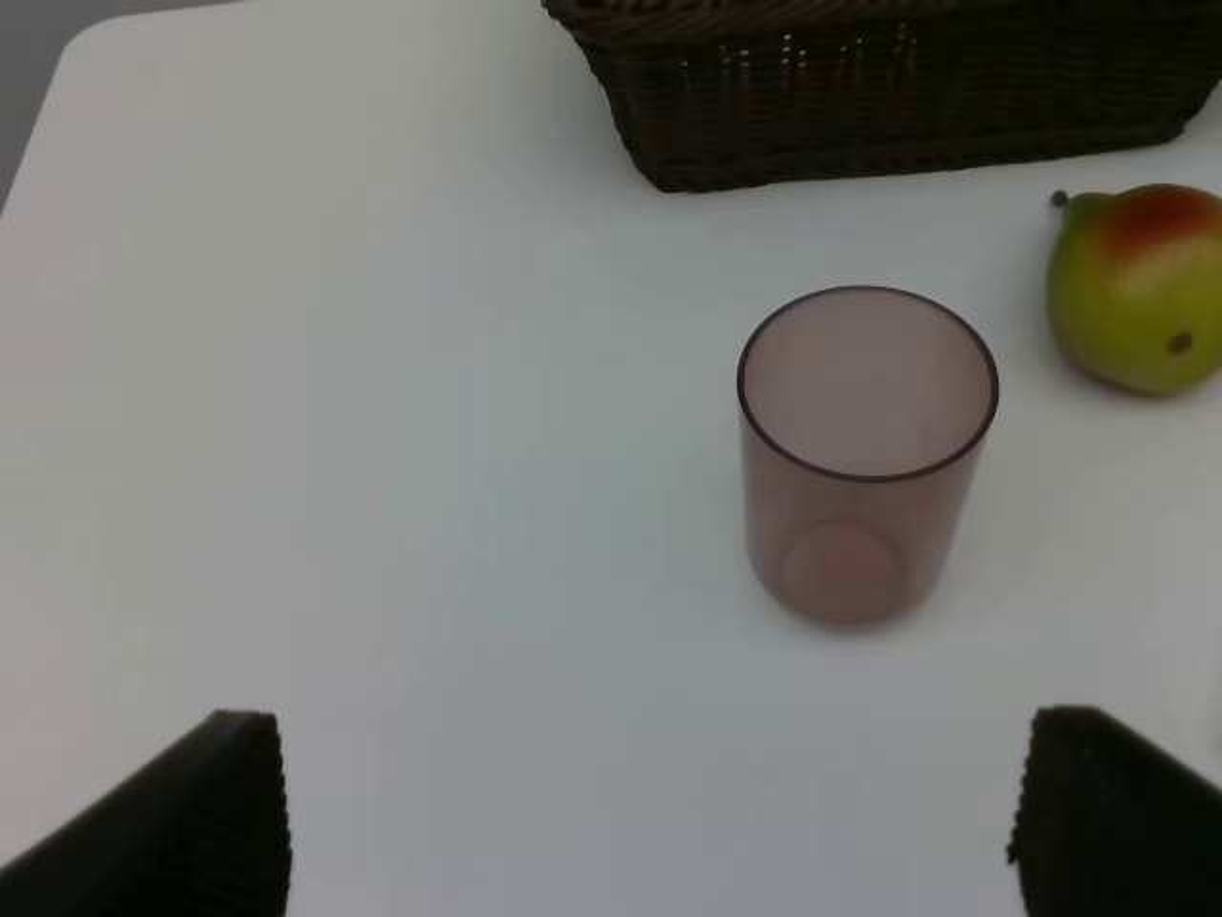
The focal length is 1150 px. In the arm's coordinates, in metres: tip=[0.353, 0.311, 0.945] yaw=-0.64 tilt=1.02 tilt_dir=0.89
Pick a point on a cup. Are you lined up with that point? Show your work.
Cup: at (863, 461)
Spot straight below the gripper: below the picture
Offset right in the picture ≈ 0.088 m
Offset up in the picture ≈ 0.173 m
Picture right, in the arm's axes = (cos(yaw), sin(yaw)) = (cos(-0.64), sin(-0.64)) = (0.802, -0.597)
Picture up, in the arm's axes = (-sin(yaw), cos(yaw)) = (0.597, 0.802)
Move = offset right * picture right + offset up * picture up = 0.088 * (0.802, -0.597) + 0.173 * (0.597, 0.802) = (0.174, 0.086) m
Goal = tip + move = (0.353, 0.311) + (0.174, 0.086) = (0.527, 0.397) m
Length of the move = sqrt(0.174^2 + 0.086^2) = 0.194 m
Lined up (within 0.02 m)? 0.194 >= 0.02, so no
